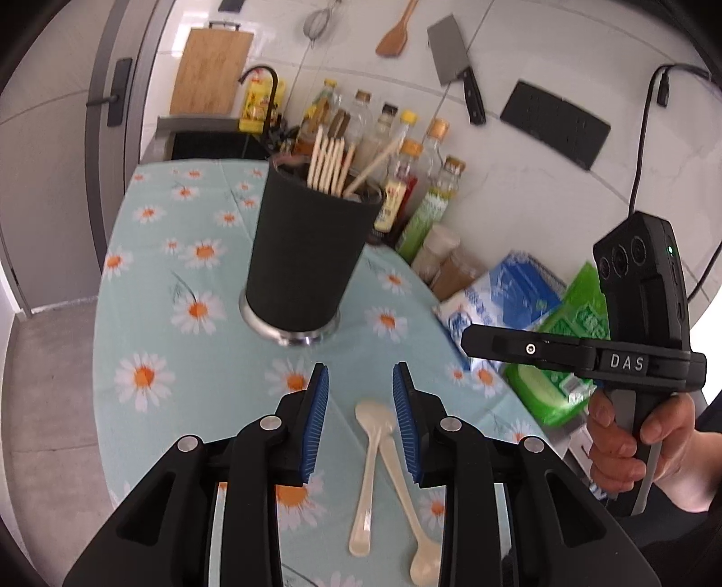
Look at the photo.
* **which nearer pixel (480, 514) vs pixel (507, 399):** pixel (480, 514)
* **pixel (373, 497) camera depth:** 0.194 metres
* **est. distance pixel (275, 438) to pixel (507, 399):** 0.362 metres
